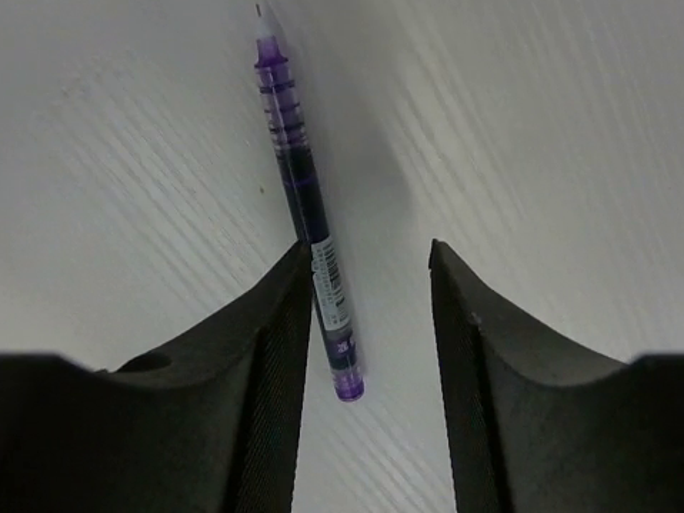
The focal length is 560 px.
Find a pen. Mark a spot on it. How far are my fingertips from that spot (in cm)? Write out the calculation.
Where the fingertips would meet: pixel (369, 255), depth ≈ 14.9 cm
Pen: pixel (276, 82), depth ≈ 14.5 cm
Ahead = object depth - fingertip depth = 14.5 - 14.9 = -0.4 cm
Right of the fingertips ≈ -2.4 cm
Down from the fingertips ≈ -4.6 cm
Distance = √(ahead² + right² + down²) = √((-0.4)² + (-2.4)² + (-4.6)²) = 5.2 cm
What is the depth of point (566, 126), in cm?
16.7
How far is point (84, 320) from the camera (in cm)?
16.8
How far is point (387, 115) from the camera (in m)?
0.159
